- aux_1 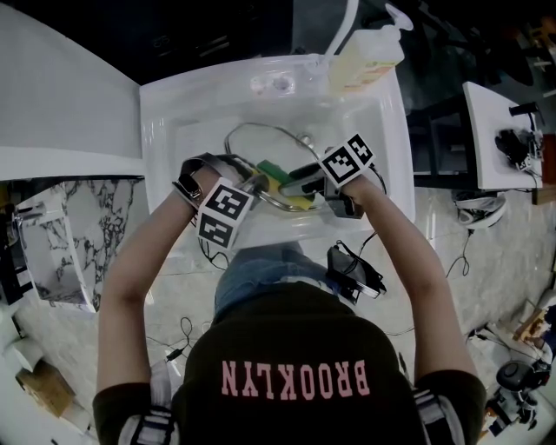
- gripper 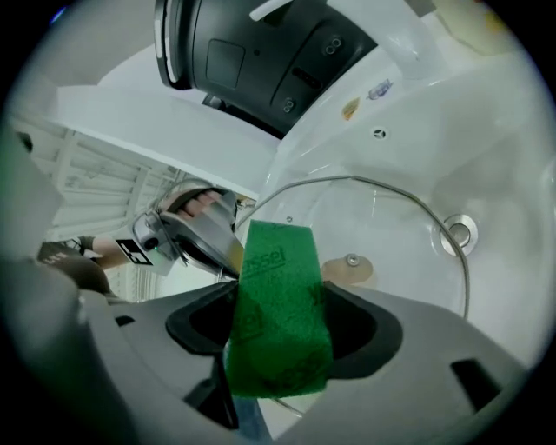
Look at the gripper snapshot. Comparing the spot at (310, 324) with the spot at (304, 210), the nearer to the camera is the spot at (310, 324).
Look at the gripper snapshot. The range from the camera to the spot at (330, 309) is 7.2 cm.
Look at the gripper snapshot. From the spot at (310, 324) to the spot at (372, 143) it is 23.0 cm.
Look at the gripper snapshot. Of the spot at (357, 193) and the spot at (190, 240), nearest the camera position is the spot at (190, 240).
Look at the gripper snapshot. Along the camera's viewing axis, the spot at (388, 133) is 12.4 cm out.
